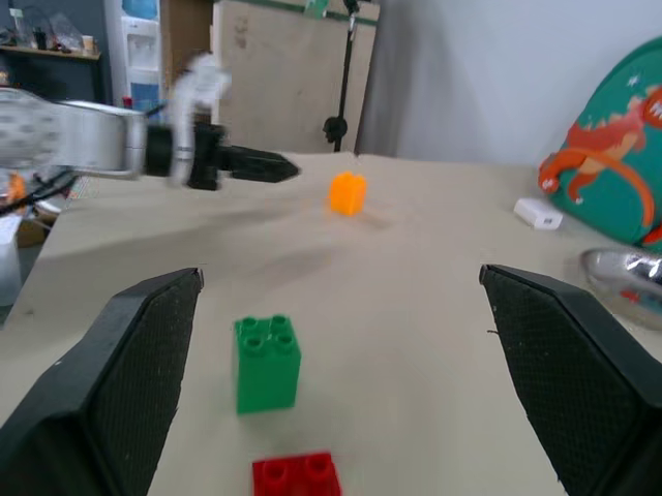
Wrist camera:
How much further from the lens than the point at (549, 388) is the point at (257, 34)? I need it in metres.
1.034 metres
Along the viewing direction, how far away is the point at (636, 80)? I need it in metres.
0.592 metres
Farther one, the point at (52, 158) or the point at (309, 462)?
the point at (52, 158)
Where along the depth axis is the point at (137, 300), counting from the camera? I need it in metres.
0.075 metres
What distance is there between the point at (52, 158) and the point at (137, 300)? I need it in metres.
0.291 metres
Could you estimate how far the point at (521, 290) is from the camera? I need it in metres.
0.085 metres
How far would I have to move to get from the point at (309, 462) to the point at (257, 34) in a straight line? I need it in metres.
1.174 metres
